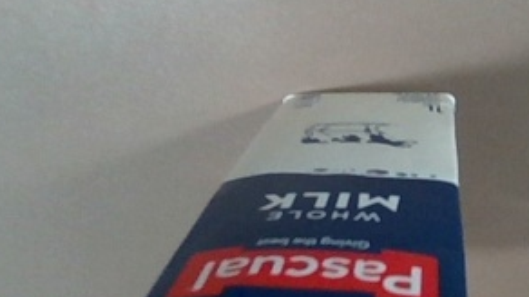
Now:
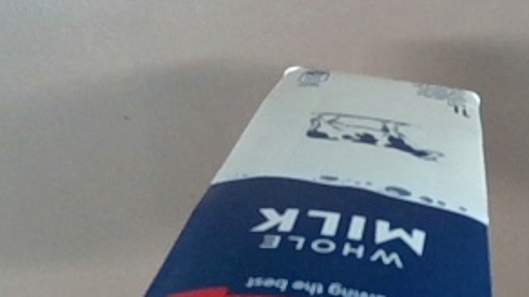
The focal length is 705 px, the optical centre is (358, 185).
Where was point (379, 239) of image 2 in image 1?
moved
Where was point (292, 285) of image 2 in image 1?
moved
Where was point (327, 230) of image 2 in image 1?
moved
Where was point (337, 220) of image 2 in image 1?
moved
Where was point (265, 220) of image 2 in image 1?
moved
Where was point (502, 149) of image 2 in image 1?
out of view
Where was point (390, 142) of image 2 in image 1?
moved
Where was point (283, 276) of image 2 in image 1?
moved
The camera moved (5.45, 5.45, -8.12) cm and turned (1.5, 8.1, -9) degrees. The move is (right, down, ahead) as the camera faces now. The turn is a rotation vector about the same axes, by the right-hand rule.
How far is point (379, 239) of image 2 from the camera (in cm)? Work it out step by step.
In image 1: it moved, so can't triangulate
Estimated depth ≈ 14.5 cm
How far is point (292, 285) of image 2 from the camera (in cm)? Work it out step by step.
In image 1: it moved, so can't triangulate
Estimated depth ≈ 12.9 cm
